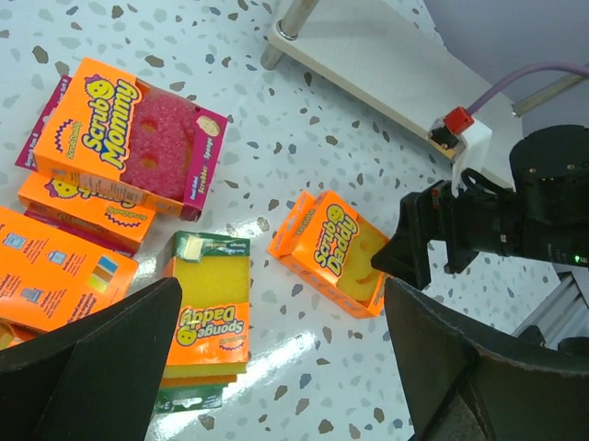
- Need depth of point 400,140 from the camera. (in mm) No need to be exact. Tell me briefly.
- Looks like 600mm.
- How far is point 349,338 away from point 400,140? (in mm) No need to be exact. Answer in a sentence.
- I get 339mm.
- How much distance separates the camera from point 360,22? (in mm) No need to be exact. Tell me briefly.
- Somewhere near 529mm.
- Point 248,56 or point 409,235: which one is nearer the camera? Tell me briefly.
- Going with point 409,235.
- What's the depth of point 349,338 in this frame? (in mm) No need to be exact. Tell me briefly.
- Looks like 451mm.
